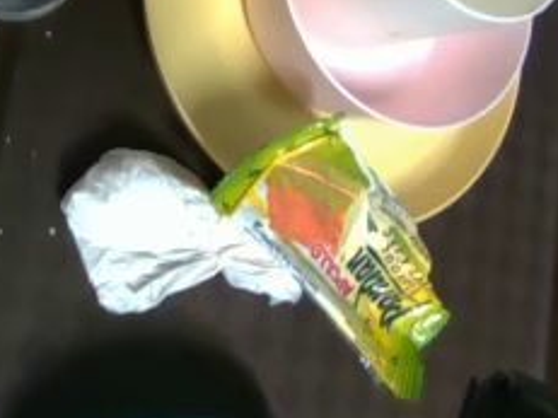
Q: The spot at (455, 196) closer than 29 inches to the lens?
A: Yes
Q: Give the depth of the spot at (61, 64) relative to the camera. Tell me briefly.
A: Estimated at 11.0 inches.
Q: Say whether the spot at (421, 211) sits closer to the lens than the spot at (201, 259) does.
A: No
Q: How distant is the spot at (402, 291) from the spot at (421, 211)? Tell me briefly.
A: About 1.4 inches, straight-line.
